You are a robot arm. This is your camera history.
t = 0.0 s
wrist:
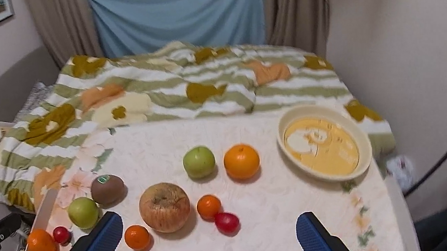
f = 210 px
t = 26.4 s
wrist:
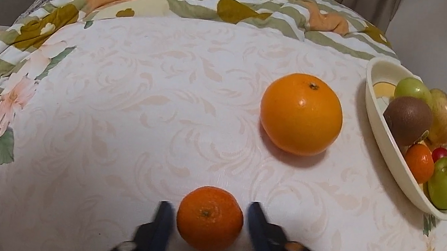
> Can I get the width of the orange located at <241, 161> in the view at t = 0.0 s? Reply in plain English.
My estimate is 5.8 cm.
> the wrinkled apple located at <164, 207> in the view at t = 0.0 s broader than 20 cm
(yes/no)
no
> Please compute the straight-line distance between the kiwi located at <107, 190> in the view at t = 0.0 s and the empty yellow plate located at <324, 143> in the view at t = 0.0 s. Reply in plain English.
Around 40.6 cm.
